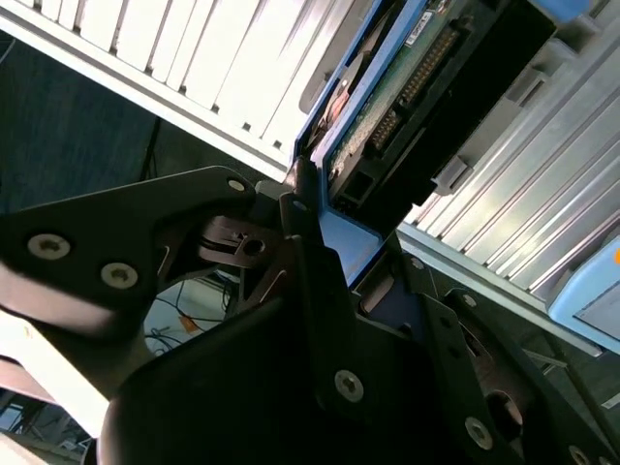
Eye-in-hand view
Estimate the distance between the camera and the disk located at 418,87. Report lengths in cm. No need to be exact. About 12 centimetres
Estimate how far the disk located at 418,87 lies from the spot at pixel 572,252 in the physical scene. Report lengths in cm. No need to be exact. About 49 centimetres
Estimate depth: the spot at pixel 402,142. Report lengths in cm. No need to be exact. About 12 centimetres
